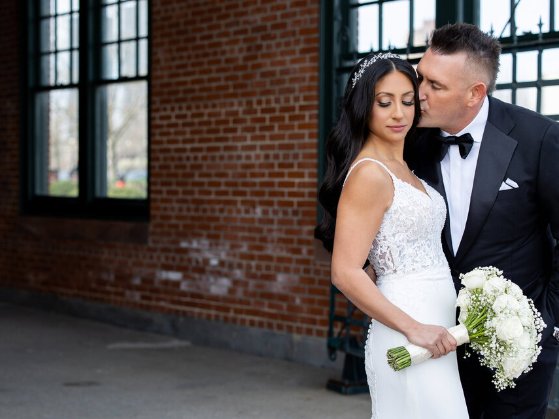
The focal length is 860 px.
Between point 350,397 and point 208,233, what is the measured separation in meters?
2.41

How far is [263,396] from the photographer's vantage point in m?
6.30

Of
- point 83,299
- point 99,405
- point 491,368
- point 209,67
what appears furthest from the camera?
point 83,299

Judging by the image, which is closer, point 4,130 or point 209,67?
point 209,67

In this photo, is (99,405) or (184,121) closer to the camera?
(99,405)

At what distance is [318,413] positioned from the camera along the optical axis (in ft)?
19.2

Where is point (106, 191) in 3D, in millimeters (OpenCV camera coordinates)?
(-1902, -201, 9431)

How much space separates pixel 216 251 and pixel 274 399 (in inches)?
82.1

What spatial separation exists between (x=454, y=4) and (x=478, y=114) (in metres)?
3.10

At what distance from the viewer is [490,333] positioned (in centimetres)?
289

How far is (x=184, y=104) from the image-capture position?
27.0ft

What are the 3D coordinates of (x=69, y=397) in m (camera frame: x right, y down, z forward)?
(-1.52, 1.36, 6.22)

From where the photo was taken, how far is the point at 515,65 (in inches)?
210

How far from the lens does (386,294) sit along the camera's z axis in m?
3.11

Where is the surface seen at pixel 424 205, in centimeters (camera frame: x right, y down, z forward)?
(51, -1, 306)

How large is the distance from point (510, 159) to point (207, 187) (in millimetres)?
5105

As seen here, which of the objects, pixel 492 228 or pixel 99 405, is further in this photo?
pixel 99 405

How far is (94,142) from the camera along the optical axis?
31.1 ft

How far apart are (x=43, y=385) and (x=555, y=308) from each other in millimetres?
4495

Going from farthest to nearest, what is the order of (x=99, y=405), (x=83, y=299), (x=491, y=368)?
1. (x=83, y=299)
2. (x=99, y=405)
3. (x=491, y=368)

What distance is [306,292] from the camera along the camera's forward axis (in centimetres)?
722

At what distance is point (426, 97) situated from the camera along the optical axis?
3.18m

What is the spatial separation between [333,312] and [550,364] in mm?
3281
